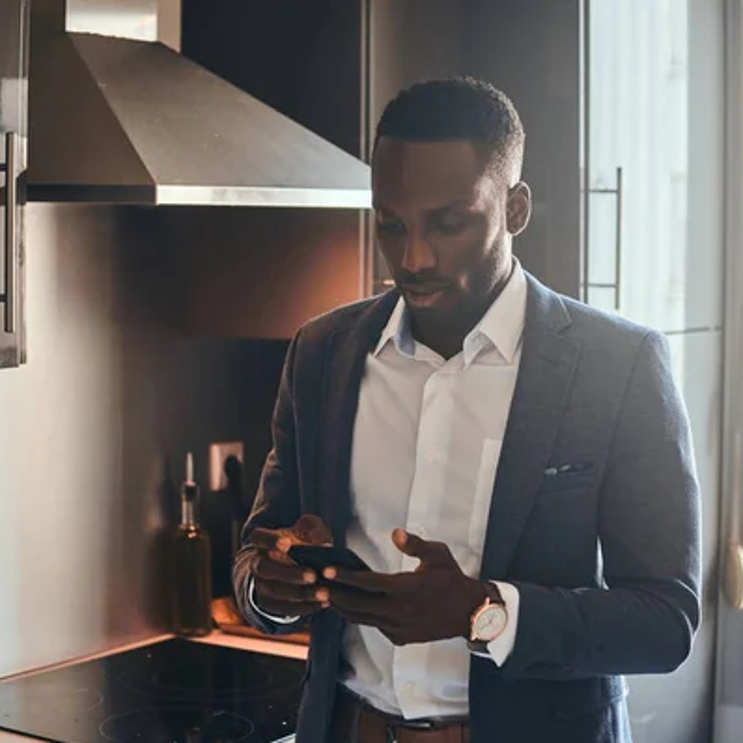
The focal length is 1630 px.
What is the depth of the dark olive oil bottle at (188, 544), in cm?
279.3
